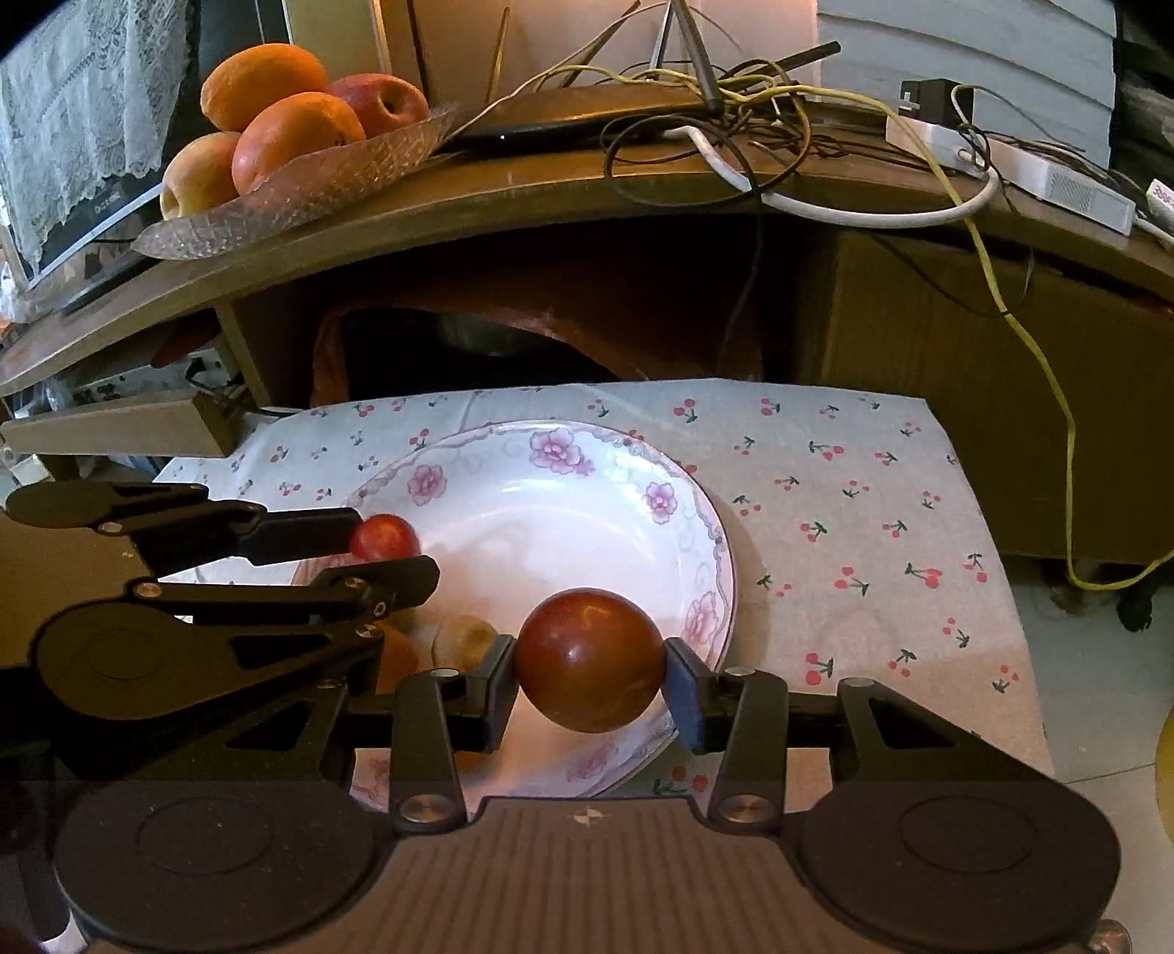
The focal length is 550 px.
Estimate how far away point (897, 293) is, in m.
0.247
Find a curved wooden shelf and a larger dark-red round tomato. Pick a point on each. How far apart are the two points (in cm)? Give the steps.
Curved wooden shelf: at (514, 190), depth ~ 23.5 cm
Larger dark-red round tomato: at (589, 660), depth ~ 12.1 cm
Difference across the image ~ 19.9 cm
Depth difference = 23.5 - 12.1 = 11.4 cm
Straight-line distance = sqrt(difference across the image**2 + depth difference**2) = sqrt(19.9**2 + 11.4**2) = 22.9 cm
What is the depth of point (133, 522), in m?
0.121
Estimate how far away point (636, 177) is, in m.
0.227
